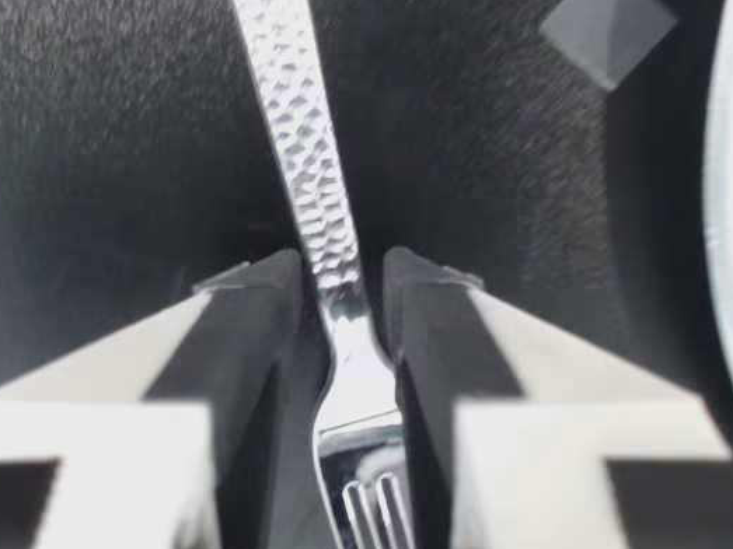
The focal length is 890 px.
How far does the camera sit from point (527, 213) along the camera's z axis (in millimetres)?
167

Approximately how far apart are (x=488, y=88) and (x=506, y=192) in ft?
0.064

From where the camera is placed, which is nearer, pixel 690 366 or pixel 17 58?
pixel 17 58

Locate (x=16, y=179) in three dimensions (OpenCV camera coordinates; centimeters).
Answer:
(-6.1, -1.6, 15.2)

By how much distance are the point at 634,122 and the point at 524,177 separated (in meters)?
0.022

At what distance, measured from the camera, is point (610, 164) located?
0.547ft

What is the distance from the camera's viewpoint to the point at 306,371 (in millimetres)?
167

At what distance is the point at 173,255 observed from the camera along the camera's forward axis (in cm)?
16.0

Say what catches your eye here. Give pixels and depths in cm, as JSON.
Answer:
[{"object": "fork", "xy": [309, 195], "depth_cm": 15.6}]

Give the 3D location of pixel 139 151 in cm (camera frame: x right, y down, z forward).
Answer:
(-3.9, -2.1, 15.4)

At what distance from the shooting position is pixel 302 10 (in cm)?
14.7

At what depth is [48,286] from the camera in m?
0.159

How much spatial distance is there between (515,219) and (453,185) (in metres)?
0.014

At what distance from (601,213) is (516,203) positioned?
0.055ft

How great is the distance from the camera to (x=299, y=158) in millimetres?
154

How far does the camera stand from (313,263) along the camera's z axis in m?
0.158
